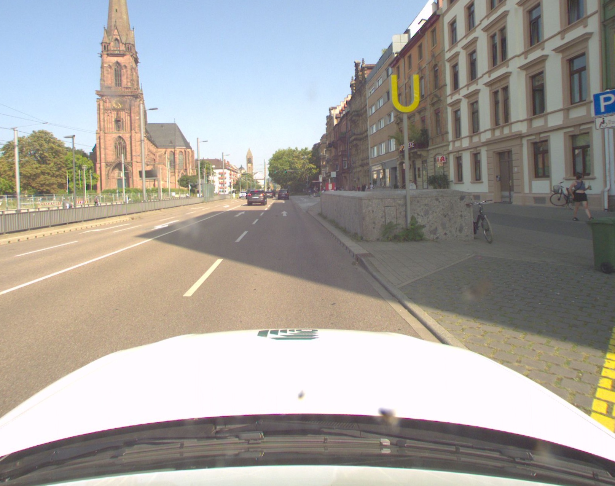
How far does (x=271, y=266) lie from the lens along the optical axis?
766 centimetres

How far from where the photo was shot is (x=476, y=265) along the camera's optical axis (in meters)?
7.39

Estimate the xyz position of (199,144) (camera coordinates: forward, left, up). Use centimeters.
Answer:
(4775, 1480, 1310)

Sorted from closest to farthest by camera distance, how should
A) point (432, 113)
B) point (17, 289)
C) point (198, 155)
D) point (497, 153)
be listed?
point (17, 289) < point (497, 153) < point (432, 113) < point (198, 155)

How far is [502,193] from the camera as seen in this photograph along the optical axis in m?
23.5

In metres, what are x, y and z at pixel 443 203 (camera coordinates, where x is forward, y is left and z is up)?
(10.39, -3.71, 1.12)

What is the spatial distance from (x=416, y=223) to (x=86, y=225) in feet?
55.9

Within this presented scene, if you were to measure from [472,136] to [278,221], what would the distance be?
634 inches

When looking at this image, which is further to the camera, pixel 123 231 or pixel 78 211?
pixel 78 211

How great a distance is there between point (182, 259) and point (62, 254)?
12.6 ft

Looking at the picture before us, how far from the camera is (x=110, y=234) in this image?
14843 mm

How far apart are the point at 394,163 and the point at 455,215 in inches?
1374

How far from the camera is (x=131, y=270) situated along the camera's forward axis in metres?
7.25

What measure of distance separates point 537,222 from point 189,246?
1211 centimetres

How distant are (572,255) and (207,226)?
514 inches

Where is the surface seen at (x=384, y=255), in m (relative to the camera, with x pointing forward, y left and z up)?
(8.01, -1.58, -0.22)

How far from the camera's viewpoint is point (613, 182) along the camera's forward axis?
15701mm

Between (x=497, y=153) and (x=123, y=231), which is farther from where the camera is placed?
(x=497, y=153)

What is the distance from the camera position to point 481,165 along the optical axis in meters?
25.1

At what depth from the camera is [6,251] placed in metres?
10.9

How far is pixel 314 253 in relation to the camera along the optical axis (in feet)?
30.1

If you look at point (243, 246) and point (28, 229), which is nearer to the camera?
point (243, 246)

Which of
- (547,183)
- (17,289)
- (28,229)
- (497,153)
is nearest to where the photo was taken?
(17,289)
